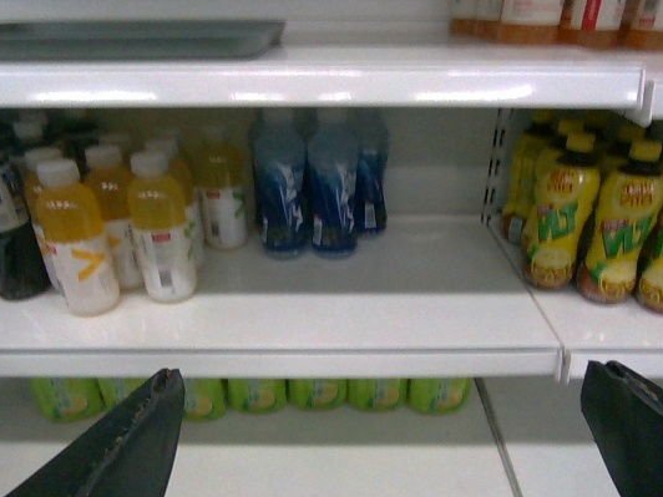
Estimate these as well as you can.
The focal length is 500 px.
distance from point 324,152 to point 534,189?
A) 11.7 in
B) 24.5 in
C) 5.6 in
A
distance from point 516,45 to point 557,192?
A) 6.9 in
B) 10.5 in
A
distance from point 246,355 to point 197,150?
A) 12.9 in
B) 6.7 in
A
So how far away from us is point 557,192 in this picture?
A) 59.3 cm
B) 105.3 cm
A
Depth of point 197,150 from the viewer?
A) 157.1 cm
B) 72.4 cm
B
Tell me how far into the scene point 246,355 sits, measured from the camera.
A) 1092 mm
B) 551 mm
B
